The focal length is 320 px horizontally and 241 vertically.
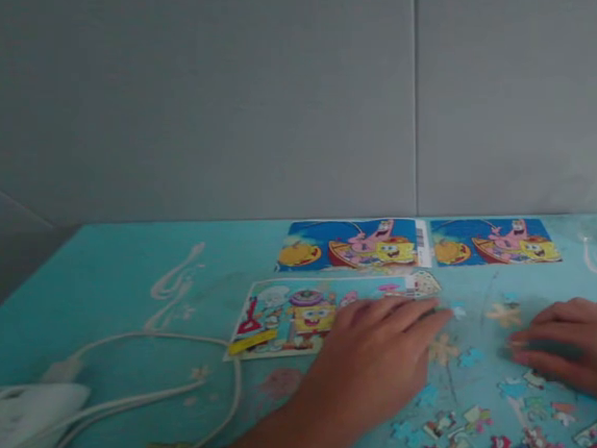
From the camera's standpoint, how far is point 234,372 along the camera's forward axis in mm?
296

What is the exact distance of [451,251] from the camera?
1.137ft

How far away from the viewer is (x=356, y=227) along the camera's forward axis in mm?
419

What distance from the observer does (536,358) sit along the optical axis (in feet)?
0.64

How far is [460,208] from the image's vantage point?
0.39 metres

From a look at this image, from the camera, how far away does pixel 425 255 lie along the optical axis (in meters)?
0.35

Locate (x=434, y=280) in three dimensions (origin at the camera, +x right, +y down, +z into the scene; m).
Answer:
(0.129, 0.075, 0.319)

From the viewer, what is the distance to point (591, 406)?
168 mm

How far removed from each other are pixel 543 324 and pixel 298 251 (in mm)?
280

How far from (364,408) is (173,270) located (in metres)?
0.28

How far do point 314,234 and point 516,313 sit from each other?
0.26 m

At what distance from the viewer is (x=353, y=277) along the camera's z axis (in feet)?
1.15

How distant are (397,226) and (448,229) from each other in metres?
0.06

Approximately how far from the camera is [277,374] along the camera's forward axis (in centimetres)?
28.3

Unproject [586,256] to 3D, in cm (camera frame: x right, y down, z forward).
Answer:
(31.8, 4.2, 28.8)

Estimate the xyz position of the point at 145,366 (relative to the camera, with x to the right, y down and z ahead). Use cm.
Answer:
(-11.4, 15.3, 32.8)

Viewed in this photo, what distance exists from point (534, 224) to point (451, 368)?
10.51 inches

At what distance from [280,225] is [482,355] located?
305 millimetres
